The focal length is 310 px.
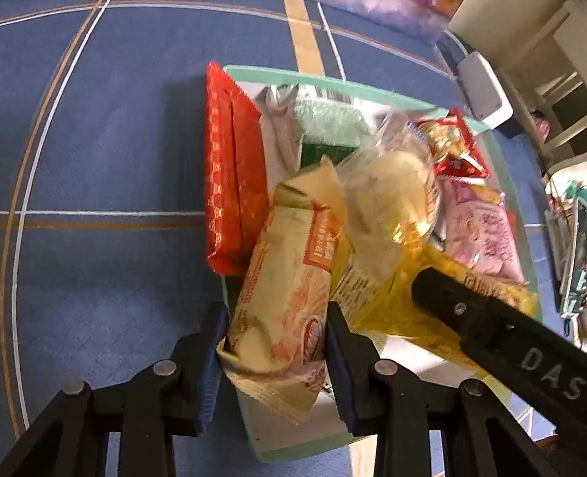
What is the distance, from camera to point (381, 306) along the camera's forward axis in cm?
13.9

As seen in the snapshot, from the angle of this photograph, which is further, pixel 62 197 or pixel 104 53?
pixel 104 53

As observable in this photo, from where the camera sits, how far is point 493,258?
0.537 ft

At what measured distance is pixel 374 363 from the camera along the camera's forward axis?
0.080 m

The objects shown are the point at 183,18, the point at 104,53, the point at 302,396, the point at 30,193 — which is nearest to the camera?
the point at 302,396

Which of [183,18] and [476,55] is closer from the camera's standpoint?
[183,18]

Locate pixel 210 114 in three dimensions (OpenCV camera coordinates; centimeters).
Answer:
(-4.1, -6.3, 14.2)

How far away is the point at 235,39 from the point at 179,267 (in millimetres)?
203

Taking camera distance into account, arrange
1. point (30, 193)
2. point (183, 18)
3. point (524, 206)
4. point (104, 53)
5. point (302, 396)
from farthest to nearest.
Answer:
point (524, 206) > point (183, 18) > point (104, 53) > point (30, 193) > point (302, 396)

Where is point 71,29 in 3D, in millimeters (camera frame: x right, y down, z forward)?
(-196, -189, 172)

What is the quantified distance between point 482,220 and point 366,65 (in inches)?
7.90

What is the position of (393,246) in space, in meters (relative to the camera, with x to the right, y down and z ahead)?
(0.053, 0.004, 0.156)

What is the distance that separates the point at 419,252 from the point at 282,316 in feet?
0.279

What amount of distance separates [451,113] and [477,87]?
0.607 feet

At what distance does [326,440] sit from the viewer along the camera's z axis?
13.7cm

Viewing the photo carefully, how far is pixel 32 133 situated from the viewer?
0.142 metres

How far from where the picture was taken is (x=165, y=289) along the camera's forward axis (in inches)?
6.03

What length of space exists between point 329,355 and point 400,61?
1.120ft

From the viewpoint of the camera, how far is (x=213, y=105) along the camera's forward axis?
14.5cm

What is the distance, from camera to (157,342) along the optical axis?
0.471 ft

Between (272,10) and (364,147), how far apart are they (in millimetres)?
210

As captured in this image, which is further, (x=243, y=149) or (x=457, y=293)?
(x=243, y=149)

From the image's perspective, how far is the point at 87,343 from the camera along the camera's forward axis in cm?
12.9
